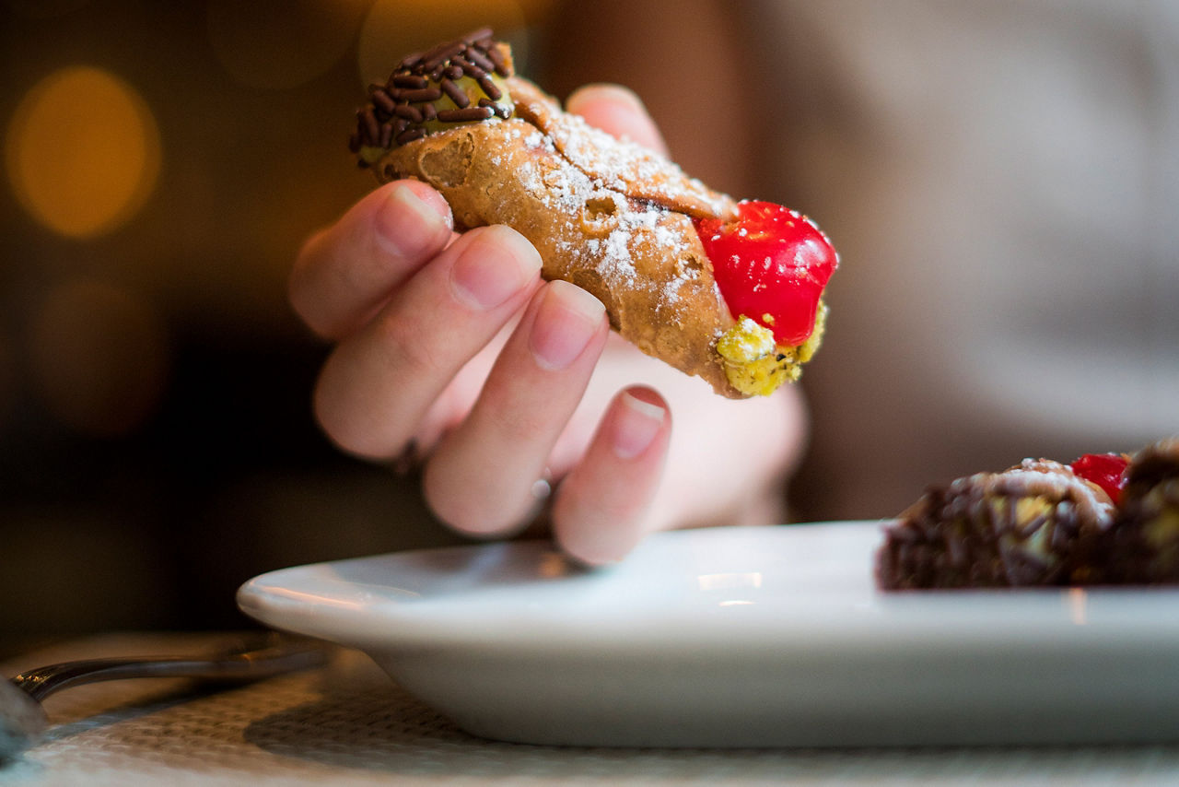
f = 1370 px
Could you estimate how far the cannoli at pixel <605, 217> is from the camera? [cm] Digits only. 22.7
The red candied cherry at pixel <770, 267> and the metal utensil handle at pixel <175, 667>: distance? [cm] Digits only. 11.3
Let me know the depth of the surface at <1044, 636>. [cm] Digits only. 15.7
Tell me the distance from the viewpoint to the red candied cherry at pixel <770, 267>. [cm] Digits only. 22.1
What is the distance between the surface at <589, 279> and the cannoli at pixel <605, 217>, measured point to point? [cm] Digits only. 1.1
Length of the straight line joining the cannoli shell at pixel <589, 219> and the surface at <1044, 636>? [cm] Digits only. 10.4
